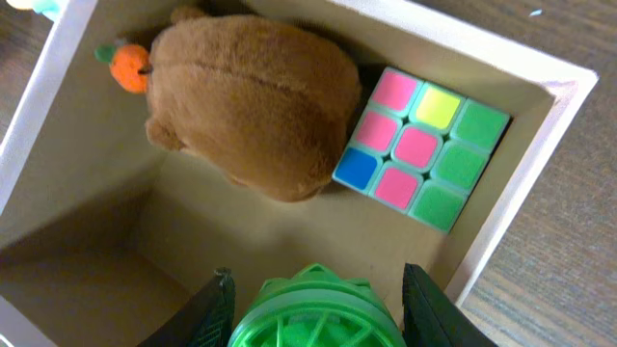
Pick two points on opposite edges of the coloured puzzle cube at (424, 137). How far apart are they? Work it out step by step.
True size ≈ 5.0 cm
Edges: (391, 207), (448, 91)
Size in the image = √((448 − 391)² + (207 − 91)²) = 129 px
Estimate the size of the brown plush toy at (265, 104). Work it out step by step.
True size ≈ 8.7 cm
Edges: (151, 57), (345, 137)
Size in the image = √((345 − 151)² + (137 − 57)²) = 210 px
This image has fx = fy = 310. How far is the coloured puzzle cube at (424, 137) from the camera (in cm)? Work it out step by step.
Depth = focal length × true size ÷ size in the image = 310 × 5.0 ÷ 129 = 12.0 cm
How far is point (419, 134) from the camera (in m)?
0.122
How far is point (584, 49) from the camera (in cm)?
17.1
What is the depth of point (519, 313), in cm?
17.2
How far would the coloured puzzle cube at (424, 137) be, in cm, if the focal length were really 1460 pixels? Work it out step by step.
Depth = focal length × true size ÷ size in the image = 1460 × 5.0 ÷ 129 = 56.6 cm
